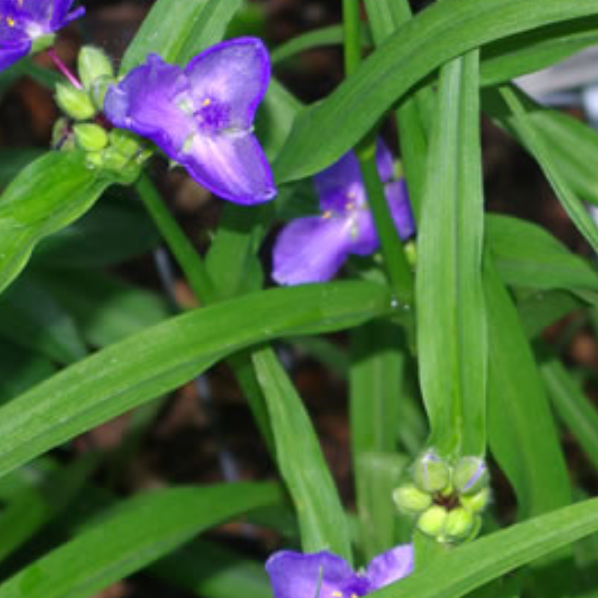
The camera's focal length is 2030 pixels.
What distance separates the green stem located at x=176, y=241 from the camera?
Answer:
About 568 mm.
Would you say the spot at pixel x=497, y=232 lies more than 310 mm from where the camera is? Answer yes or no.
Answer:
Yes.
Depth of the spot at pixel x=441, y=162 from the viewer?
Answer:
That's 542 mm.
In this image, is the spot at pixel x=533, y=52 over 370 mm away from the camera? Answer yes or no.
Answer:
Yes.
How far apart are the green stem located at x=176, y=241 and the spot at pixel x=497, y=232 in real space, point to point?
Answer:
My estimate is 104 mm.
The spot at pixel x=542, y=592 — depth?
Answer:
About 615 mm from the camera.
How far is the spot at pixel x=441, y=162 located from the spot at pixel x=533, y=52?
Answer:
Around 52 mm, point to point.
